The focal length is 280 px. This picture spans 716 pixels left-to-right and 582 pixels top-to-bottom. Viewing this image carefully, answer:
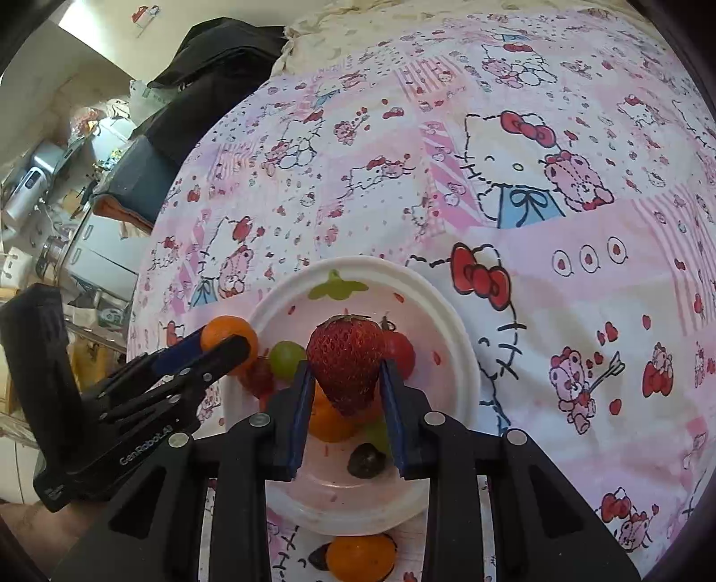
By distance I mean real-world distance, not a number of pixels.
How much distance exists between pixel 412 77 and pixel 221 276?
0.35 metres

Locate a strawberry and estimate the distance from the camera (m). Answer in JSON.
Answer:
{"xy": [346, 361], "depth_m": 0.109}

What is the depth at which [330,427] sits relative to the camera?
155 millimetres

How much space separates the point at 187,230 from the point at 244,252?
0.507ft

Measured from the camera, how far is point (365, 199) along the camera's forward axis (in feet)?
0.75

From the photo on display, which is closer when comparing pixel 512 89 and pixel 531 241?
pixel 531 241

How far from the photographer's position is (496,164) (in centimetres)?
17.4

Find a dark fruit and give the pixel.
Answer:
[319,558]

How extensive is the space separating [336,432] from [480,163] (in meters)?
0.22

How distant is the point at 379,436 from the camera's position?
14.9 cm

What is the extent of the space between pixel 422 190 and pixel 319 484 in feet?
0.77

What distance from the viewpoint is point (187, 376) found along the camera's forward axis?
0.413 ft

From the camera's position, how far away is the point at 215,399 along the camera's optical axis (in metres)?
0.25

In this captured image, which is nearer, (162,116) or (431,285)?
(431,285)

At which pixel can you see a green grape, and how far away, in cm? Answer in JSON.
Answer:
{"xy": [287, 357], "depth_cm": 19.8}

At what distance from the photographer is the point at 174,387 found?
0.385 ft

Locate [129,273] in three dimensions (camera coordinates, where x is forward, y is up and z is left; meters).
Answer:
(1.916, 0.216, 1.967)

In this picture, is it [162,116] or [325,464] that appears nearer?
[325,464]

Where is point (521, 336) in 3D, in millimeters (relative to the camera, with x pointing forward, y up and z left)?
(134, -22, -100)

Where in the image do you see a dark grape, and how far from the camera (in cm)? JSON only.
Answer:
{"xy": [366, 460], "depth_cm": 15.0}

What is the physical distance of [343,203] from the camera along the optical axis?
24.1 cm
